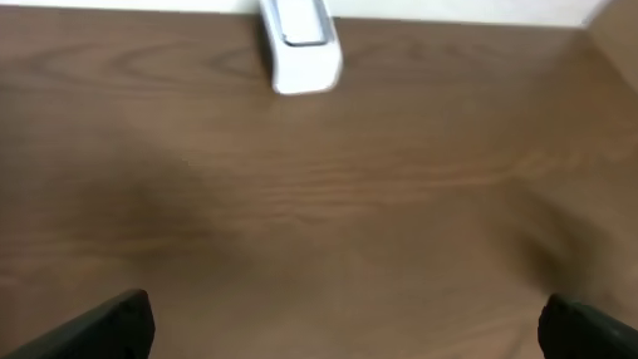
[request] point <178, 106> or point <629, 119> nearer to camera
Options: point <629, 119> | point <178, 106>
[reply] point <178, 106>
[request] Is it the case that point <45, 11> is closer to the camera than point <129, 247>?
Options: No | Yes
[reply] No
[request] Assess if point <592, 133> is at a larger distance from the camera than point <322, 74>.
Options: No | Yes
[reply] Yes
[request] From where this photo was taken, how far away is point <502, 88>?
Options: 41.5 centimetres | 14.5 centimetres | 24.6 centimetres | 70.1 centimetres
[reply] 70.1 centimetres
